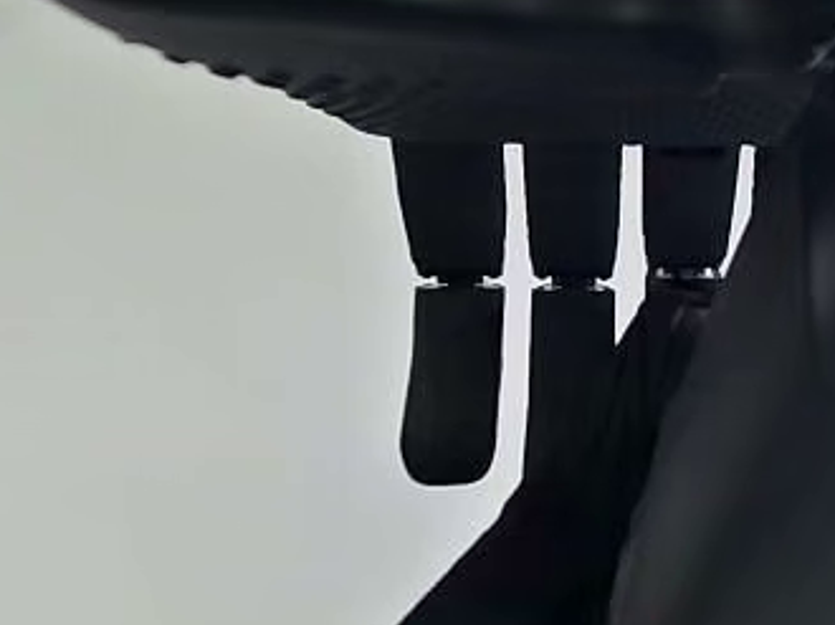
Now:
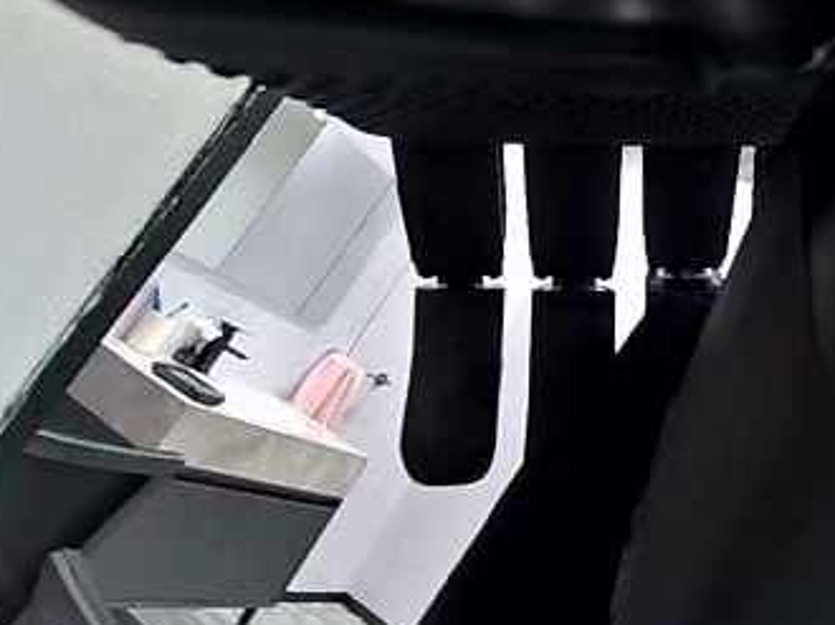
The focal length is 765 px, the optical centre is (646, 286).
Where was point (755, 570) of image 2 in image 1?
on the gripper
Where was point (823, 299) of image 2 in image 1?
on the gripper
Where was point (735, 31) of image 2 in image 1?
on the gripper
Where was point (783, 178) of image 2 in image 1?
on the gripper
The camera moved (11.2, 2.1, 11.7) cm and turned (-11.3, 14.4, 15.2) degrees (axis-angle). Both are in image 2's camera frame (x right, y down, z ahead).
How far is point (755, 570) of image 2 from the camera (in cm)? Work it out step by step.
In image 1: it moves with the camera, so can't triangulate
Depth ≈ 7.6 cm
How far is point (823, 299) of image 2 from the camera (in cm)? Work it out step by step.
In image 1: it moves with the camera, so can't triangulate
Depth ≈ 6.5 cm
